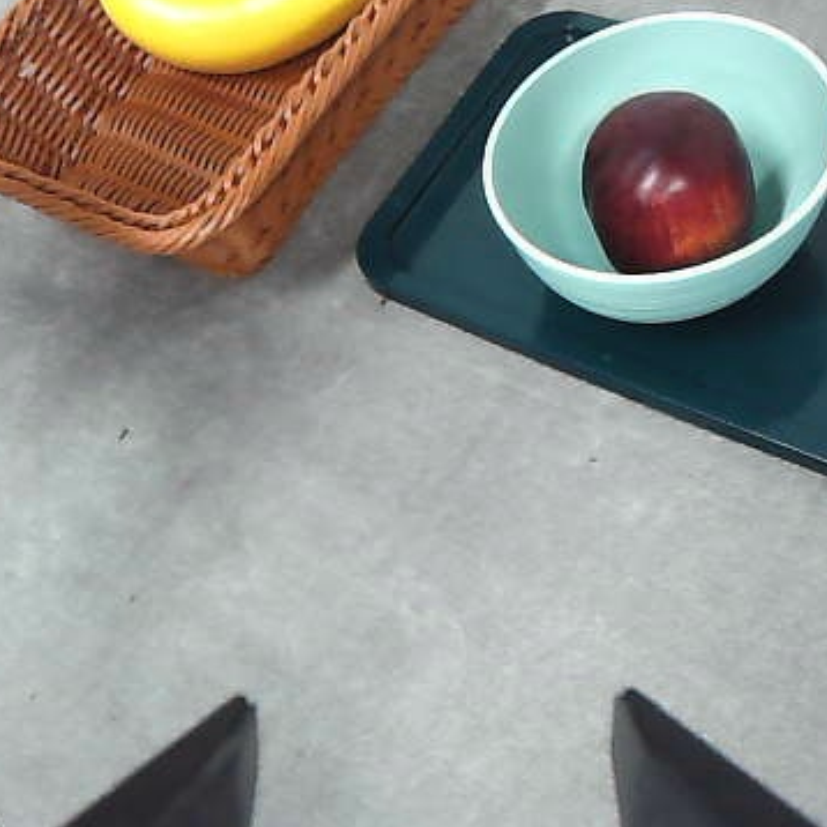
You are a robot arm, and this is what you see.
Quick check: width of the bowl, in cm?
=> Approx. 11.9 cm.
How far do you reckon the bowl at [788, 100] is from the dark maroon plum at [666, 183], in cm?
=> Approx. 5.9 cm.
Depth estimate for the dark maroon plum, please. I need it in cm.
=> Approx. 34.7 cm.
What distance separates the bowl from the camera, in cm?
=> Approx. 36.3 cm.
